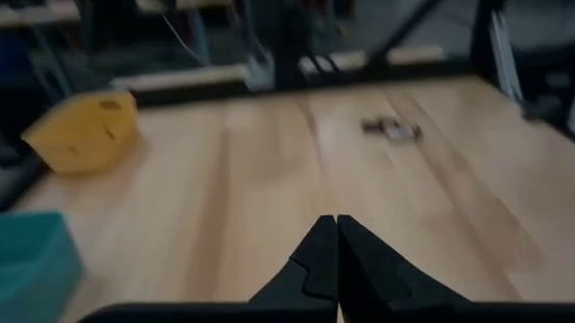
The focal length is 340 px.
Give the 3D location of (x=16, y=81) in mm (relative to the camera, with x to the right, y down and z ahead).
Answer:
(-1601, -475, 2071)

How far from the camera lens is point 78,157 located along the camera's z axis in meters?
0.46

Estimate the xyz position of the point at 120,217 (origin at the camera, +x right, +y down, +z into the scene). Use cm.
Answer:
(-19.0, 6.5, 39.3)

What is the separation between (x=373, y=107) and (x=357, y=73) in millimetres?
105

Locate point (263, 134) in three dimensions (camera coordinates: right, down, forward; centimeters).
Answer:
(-3.6, -4.1, 52.5)

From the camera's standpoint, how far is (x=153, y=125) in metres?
0.59

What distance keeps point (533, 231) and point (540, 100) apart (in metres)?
0.47

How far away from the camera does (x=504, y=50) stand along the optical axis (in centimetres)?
57.1

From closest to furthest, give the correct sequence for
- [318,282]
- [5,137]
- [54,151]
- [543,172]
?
[318,282] < [543,172] < [54,151] < [5,137]

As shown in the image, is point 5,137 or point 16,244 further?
point 5,137

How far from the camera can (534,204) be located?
0.34 m

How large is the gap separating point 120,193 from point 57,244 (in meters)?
0.15

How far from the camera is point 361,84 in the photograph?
0.64m

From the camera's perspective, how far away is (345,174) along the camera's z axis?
0.42m

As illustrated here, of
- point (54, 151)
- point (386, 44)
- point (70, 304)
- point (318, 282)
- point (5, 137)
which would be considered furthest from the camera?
point (5, 137)

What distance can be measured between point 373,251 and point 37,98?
2.54 meters

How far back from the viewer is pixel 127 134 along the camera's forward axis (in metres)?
0.53

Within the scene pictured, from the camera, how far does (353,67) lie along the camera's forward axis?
25.99 inches

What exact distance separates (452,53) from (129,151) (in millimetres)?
638

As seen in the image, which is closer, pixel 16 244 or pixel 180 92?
pixel 16 244

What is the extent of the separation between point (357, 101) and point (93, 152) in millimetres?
413

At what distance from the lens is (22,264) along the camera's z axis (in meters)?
0.34

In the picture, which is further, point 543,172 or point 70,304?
point 543,172
